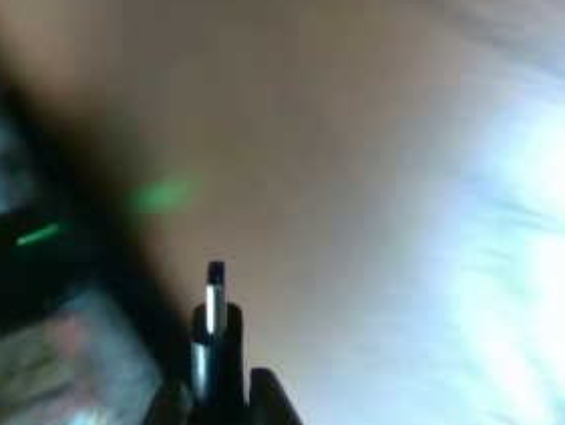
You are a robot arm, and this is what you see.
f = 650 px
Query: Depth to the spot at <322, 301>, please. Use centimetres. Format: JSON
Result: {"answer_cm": 23.6}
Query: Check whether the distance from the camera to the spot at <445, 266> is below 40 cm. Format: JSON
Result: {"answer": true}
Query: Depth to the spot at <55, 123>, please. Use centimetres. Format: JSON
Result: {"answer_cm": 35.0}
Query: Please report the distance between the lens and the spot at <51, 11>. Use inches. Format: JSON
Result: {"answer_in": 12.5}
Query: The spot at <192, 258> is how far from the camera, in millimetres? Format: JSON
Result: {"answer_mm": 290}
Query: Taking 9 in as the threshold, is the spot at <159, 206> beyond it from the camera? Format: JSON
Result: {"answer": true}
